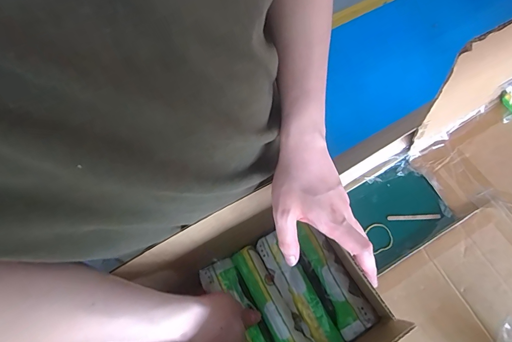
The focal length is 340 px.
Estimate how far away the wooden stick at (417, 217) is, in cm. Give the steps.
Edges: (386, 218), (441, 216)
Real size ≈ 8.7 cm
Size in pixels = √((441 − 386)² + (218 − 216)²) = 55 px
Depth = focal length × real size ÷ size in pixels = 340 × 8.7 ÷ 55 = 53.8 cm
